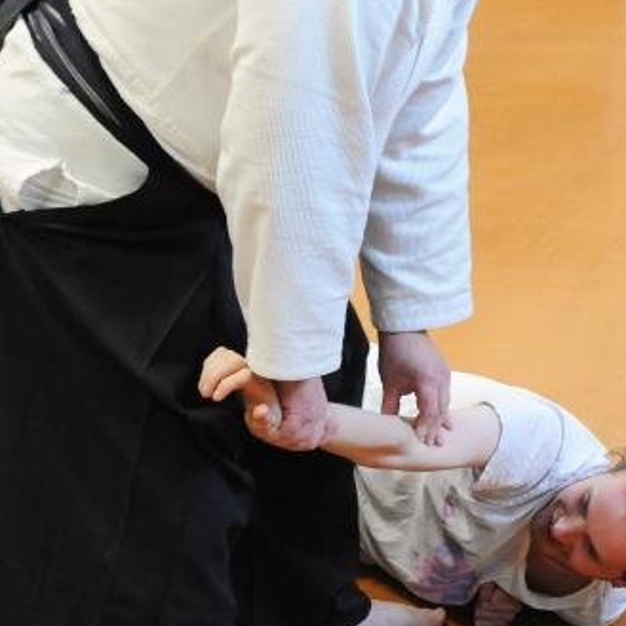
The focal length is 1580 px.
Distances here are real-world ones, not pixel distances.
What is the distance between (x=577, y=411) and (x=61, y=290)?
1.26m

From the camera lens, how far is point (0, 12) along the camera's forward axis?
5.64 feet

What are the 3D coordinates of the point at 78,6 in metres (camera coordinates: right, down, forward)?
(-0.23, -0.31, 1.56)

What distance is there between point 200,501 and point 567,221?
1988mm

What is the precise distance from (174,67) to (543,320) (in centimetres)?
161

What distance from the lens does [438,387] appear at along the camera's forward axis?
173 centimetres

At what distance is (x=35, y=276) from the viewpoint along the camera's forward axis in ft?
5.21

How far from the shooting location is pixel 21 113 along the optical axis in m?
1.58

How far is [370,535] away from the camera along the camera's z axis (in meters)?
2.21

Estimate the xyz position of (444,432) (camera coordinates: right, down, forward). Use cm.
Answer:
(16, 14, 190)

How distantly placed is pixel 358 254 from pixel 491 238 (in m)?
1.86

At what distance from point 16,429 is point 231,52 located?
48 centimetres

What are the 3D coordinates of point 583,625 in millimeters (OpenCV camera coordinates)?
(357, 411, 2116)

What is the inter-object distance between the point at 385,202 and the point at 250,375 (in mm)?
250

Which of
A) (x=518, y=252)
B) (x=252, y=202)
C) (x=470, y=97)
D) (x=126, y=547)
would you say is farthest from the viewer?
(x=470, y=97)

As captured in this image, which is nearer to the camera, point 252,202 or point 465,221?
point 252,202

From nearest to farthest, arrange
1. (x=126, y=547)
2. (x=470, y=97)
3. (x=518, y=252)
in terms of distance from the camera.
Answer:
(x=126, y=547) < (x=518, y=252) < (x=470, y=97)

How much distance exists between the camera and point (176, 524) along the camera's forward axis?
1.63 metres

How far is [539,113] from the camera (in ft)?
14.0

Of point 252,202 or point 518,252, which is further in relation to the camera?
point 518,252

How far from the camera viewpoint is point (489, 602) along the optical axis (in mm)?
2135

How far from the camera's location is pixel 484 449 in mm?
1982

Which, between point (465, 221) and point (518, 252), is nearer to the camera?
point (465, 221)
